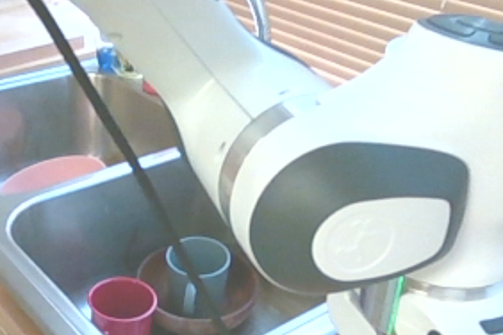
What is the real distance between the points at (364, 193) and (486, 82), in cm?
7.8
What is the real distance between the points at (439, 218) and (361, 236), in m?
0.040
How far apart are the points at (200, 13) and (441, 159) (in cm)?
14.9
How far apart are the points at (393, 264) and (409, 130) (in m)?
0.064
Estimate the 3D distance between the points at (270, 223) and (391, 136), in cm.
6.8
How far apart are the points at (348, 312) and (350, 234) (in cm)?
20.3
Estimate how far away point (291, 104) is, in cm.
35.1
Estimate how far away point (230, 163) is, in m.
0.360
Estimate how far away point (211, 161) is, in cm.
38.5
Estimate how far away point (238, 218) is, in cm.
35.1
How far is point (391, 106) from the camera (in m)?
0.326
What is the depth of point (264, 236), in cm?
33.4
